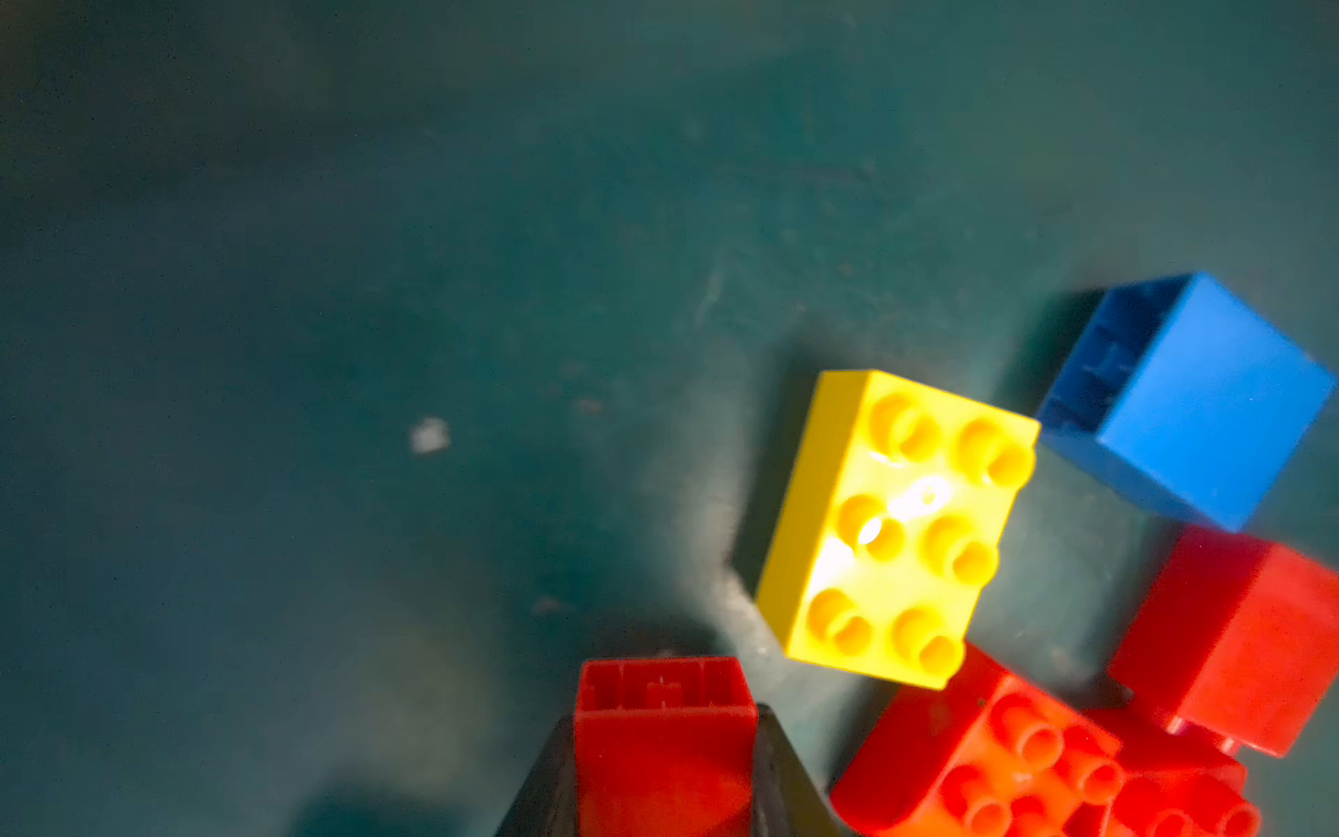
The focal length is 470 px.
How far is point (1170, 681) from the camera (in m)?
0.103
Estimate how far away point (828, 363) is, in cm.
9.3
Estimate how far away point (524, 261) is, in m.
0.085
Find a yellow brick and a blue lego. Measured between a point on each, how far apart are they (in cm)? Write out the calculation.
Yellow brick: at (913, 466), depth ≈ 8.0 cm
Blue lego: at (1183, 402), depth ≈ 8.7 cm
Gap in the image plane ≈ 5.5 cm
Depth gap = 8.7 − 8.0 = 0.7 cm
Distance = √(gap in the image plane² + depth gap²) = √(5.5² + 0.7²) = 5.5 cm
